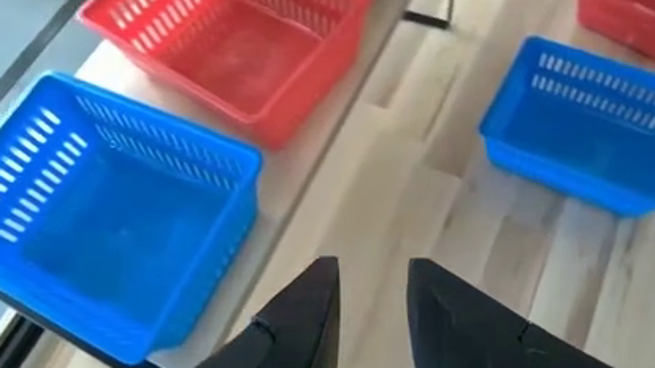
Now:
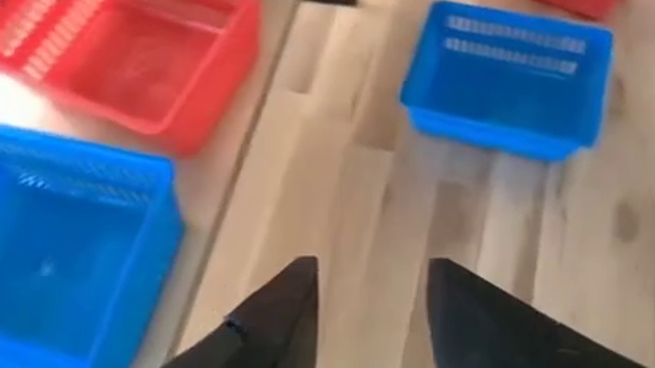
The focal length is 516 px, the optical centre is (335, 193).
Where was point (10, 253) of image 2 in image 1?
[91, 212]
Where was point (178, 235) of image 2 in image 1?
[249, 224]
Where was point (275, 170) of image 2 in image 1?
[342, 177]
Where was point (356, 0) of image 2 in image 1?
[448, 24]
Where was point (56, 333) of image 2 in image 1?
[120, 295]
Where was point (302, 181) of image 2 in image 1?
[367, 192]
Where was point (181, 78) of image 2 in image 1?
[275, 74]
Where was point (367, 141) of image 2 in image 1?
[437, 164]
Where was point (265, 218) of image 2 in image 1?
[325, 222]
